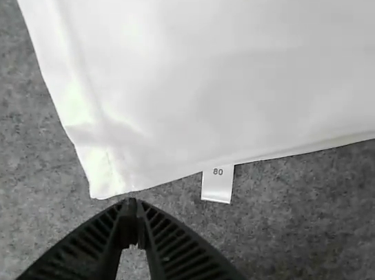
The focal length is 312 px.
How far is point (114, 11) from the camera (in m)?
0.132
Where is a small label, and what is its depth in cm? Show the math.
Pixel: (219, 182)
Edges: (201, 181), (232, 184)
Apparent span = √((232 − 201)² + (184 − 181)²) = 31 px
Actual span ≈ 1.5 cm
Distance = focal length × actual span / apparent span = 312 × 1.5 / 31 = 15.1 cm
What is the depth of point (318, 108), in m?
0.142
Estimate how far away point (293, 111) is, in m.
0.143
